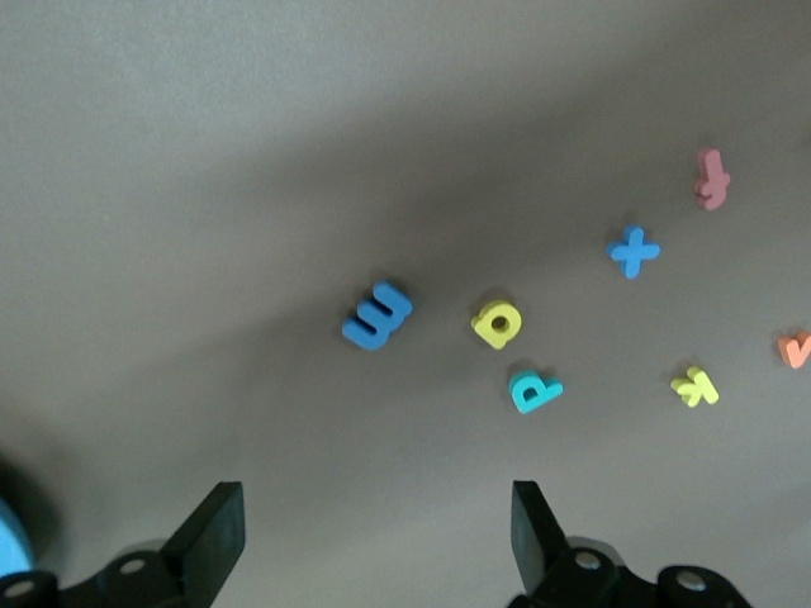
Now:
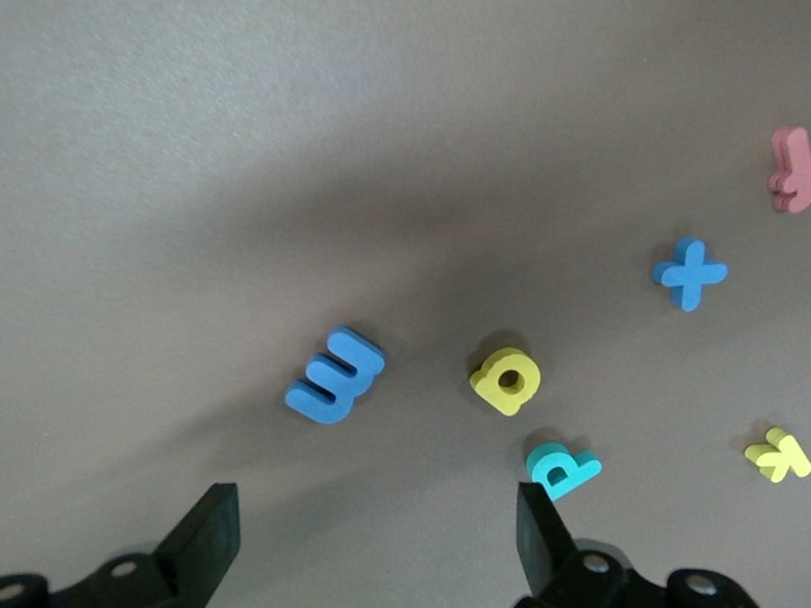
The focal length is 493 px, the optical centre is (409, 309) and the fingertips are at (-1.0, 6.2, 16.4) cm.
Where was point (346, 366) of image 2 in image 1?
[385, 309]
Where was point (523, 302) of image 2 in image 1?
[512, 267]
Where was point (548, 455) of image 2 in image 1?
[524, 378]
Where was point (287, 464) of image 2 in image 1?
[338, 377]
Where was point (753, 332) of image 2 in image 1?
[678, 295]
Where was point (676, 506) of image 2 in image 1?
[617, 420]
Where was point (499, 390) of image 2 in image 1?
[492, 330]
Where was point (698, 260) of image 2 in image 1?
[639, 241]
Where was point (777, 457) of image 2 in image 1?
[692, 388]
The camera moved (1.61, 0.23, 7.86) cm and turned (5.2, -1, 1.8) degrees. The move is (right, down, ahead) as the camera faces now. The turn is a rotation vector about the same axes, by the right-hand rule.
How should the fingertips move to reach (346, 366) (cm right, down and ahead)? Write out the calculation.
Same point in image 1: (385, 309)
Lens distortion: small
Corrected for the turn = (385, 309) rotated by (-5.2, 1, -1.8) degrees = (394, 354)
Parallax in x = 394 - 346 = 48 px
Pixels from centre = 394 - 409 = -15 px
Depth = (focal length * move right - pixels from centre * move ahead) / parallax = (493 * 1.61 - (-15) * 7.86) / 48 = (793.73 - (-117.9)) / 48 = 911.63 / 48 = 19.0 cm
Right of the camera = (x - centre x) * depth / focal length = (346 - 409) * 19.0 / 493 = -2.4 cm
Down from the camera = (y - centre y) * depth / focal length = (366 - 309) * 19.0 / 493 = 2.2 cm
From the fingertips = (right, down, depth) - fingertips = (-2.4, 2.2, 19.0) - (-1.0, 6.2, 16.4) = (-1.4, -4.0, 2.6) cm
Between the fingers? no
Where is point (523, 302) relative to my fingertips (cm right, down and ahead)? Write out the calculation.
Same point in image 1: (512, 267)
Lens distortion: small
Corrected for the turn = (512, 267) rotated by (-5.2, 1, -1.8) degrees = (520, 308)
Parallax in y = 308 - 302 = 6 px, too small to triangulate
Depth by eye ≈ 19.8 cm
Right of the camera = (x - centre x) * depth / focal length = (523 - 409) * 19.8 / 493 = 4.6 cm
Down from the camera = (y - centre y) * depth / focal length = (302 - 309) * 19.8 / 493 = -0.3 cm
From the fingertips = (right, down, depth) - fingertips = (4.6, -0.3, 19.8) - (-1.0, 6.2, 16.4) = (5.6, -6.5, 3.4) cm
Between the fingers? no
